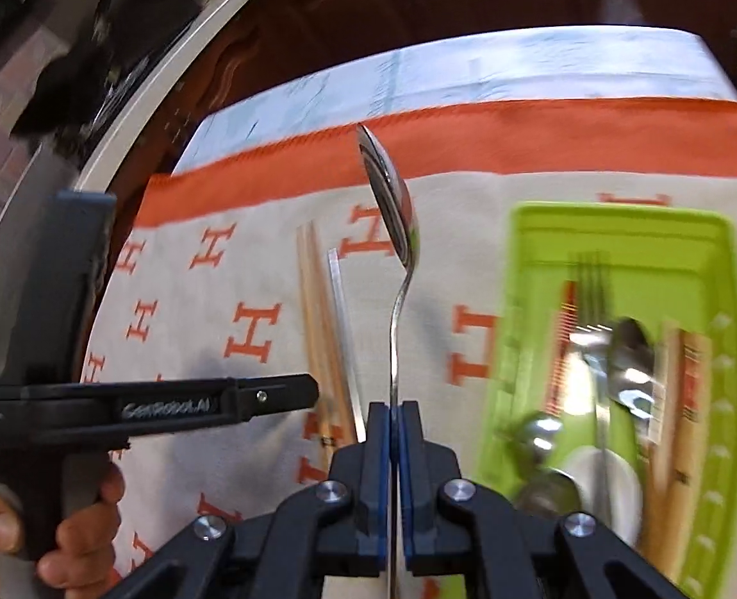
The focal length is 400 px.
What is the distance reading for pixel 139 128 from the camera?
488mm

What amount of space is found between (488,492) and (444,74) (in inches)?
14.09

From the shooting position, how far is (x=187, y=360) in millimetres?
301

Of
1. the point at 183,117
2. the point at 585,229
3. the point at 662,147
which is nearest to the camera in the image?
the point at 585,229

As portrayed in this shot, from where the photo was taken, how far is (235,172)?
38.5 centimetres

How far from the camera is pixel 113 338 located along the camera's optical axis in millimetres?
375

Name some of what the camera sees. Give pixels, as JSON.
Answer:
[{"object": "metal spoon", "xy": [393, 227]}, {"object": "green tray", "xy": [730, 279]}]

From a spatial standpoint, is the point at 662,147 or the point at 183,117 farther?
the point at 183,117

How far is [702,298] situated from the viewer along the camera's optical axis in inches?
5.96

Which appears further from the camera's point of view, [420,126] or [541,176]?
[420,126]

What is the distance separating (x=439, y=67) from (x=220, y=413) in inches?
13.90

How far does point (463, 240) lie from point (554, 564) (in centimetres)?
19.6

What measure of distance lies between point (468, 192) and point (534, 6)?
0.667m

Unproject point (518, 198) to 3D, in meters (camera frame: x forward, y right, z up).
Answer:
(0.228, 0.094, 0.064)

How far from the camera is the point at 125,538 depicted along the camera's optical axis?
10.20 inches

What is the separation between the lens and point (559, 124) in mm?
238

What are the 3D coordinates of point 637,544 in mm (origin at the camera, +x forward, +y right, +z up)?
(119, 119, -110)

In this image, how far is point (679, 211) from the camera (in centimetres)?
13.6
